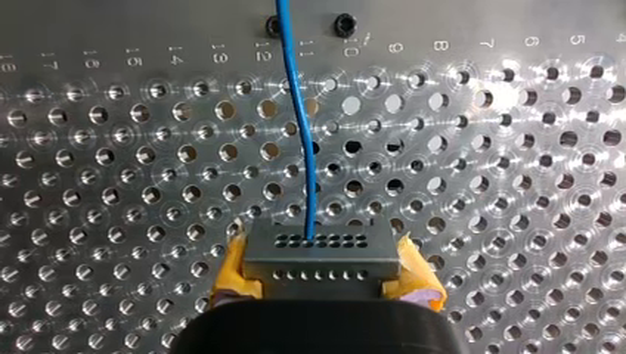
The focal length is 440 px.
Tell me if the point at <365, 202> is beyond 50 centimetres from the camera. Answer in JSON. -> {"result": false}
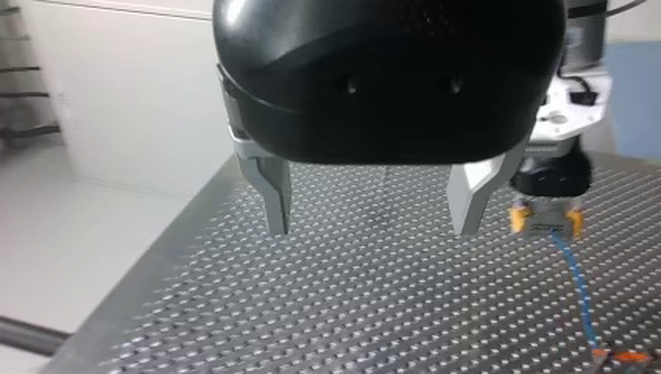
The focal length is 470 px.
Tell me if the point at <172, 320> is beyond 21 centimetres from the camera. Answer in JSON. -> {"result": true}
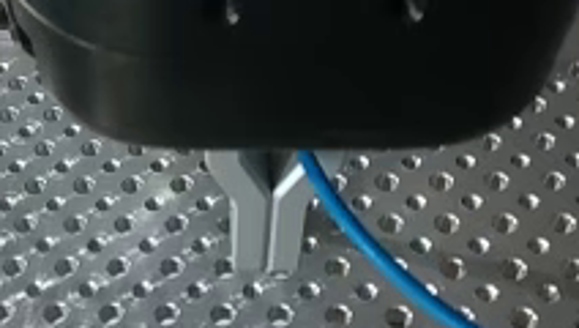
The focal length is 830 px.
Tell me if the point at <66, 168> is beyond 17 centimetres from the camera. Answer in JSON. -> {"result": true}
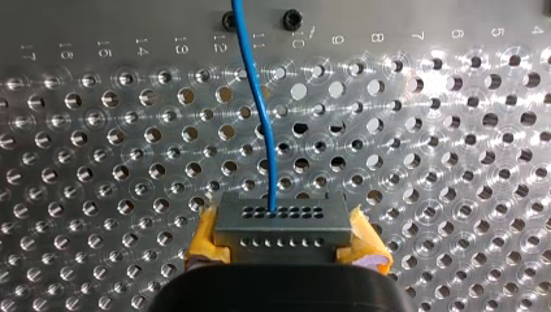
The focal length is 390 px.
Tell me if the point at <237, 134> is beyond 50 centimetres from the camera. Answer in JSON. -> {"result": false}
